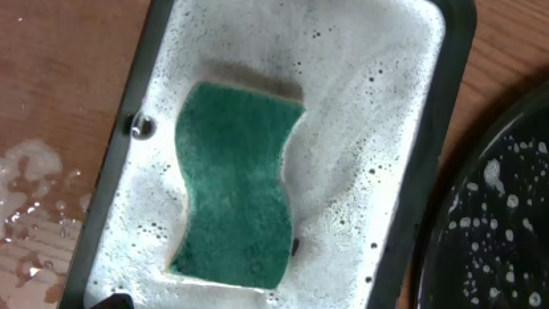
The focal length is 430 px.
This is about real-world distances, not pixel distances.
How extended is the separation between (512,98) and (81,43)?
0.982 feet

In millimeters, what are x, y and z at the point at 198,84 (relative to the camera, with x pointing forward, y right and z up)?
(262, -45, 42)

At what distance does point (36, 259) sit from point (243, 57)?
173 mm

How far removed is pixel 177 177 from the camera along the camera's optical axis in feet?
0.870

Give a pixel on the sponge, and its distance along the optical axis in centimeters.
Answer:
(236, 186), 25.4 centimeters

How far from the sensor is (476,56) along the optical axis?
1.011 feet

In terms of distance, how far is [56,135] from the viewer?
26.7 cm

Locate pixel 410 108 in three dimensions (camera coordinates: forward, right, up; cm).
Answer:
(28.7, 9.2, 3.1)

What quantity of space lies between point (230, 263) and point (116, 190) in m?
0.078

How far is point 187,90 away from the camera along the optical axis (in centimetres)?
26.7

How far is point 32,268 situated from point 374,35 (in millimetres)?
257

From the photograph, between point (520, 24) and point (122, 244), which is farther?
point (520, 24)

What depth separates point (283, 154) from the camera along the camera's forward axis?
0.900ft

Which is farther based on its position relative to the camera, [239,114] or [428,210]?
[428,210]

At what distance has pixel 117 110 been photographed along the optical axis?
0.890ft

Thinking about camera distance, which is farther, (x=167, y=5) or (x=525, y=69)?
(x=525, y=69)

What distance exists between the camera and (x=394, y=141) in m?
0.286

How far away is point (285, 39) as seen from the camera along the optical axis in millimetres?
276
